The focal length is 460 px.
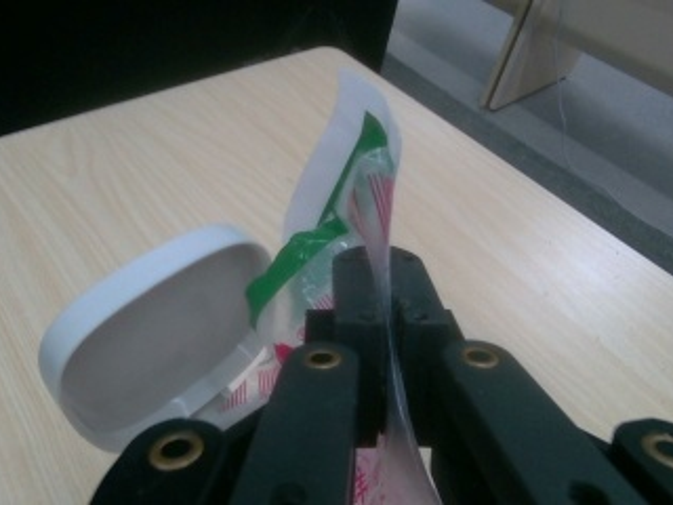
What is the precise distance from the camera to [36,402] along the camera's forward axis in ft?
0.86

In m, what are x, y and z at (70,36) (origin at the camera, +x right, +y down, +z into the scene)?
(-0.361, -0.293, 0.611)

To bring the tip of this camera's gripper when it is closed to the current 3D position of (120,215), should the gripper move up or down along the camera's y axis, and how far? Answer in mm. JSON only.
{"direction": "up", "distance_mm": 36}

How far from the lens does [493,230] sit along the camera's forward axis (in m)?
0.41

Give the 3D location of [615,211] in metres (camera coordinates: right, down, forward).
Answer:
(0.927, -0.136, 1.528)

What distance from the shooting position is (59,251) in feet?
1.09

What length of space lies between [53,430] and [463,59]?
2164 mm

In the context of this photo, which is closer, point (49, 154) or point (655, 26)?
point (49, 154)

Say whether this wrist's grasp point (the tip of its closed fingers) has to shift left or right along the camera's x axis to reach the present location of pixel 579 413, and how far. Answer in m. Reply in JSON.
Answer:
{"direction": "right", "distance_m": 0.154}

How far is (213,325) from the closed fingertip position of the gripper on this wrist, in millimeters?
69

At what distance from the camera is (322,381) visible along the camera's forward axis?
65 mm

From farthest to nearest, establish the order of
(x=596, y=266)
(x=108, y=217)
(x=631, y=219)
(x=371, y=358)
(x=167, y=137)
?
(x=631, y=219) → (x=167, y=137) → (x=596, y=266) → (x=108, y=217) → (x=371, y=358)

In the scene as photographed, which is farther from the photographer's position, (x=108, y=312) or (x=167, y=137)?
(x=167, y=137)

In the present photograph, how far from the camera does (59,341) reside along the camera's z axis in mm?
109

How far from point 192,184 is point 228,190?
3.2 centimetres

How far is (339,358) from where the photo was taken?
71 mm

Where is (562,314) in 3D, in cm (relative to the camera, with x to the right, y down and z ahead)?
(17.5, 4.8, 35.5)

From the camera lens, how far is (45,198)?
1.189 ft

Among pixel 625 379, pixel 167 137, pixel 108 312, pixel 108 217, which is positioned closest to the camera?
pixel 108 312

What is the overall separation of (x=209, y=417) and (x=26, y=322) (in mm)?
198

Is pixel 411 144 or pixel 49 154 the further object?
pixel 411 144

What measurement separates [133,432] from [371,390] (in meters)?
0.11

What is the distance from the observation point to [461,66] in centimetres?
201.1

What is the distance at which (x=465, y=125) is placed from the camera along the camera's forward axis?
1.73 metres

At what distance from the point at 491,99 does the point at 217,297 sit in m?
1.80

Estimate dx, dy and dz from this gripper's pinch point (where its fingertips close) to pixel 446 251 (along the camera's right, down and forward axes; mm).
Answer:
(84, -8, 269)

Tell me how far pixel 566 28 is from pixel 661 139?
70.8 cm
